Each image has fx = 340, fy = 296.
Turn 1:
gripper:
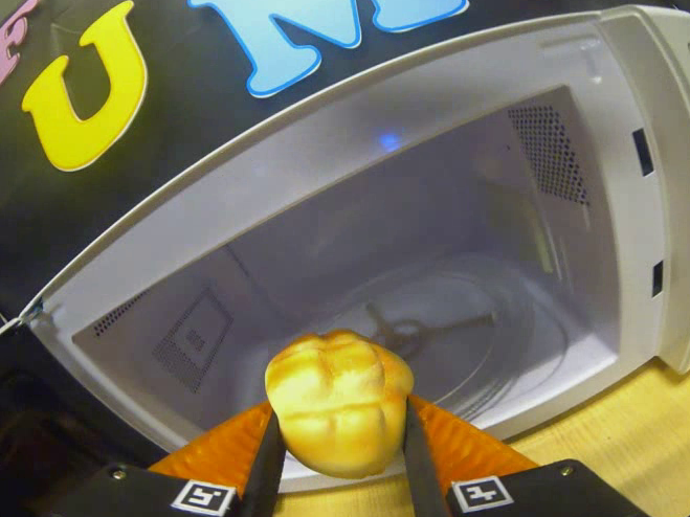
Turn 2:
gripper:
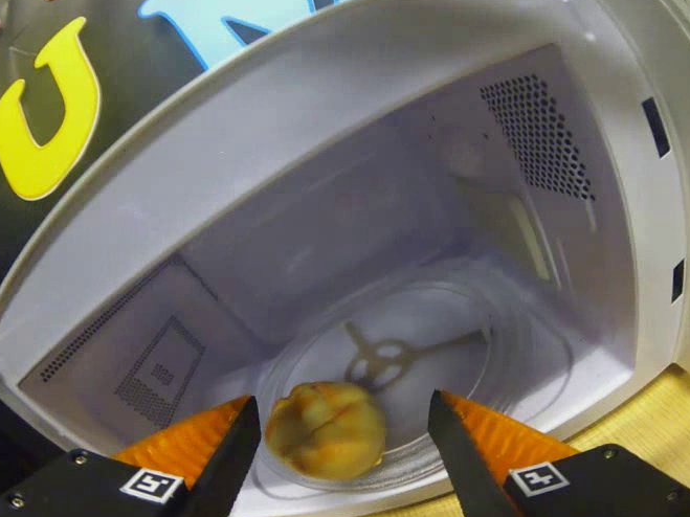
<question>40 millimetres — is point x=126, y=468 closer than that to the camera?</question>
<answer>No.</answer>
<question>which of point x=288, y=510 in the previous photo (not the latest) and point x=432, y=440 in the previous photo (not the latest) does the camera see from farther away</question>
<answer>Point x=288, y=510 in the previous photo (not the latest) lies farther out.</answer>
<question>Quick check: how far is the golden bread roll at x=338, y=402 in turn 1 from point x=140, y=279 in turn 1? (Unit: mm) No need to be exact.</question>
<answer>roughly 94 millimetres</answer>
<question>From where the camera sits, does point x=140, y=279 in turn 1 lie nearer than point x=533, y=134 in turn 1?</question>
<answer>Yes.</answer>
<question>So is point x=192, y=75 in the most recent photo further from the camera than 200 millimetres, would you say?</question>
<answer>Yes.</answer>
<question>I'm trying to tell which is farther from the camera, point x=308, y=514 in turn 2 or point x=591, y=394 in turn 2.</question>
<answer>Point x=308, y=514 in turn 2 is more distant.</answer>
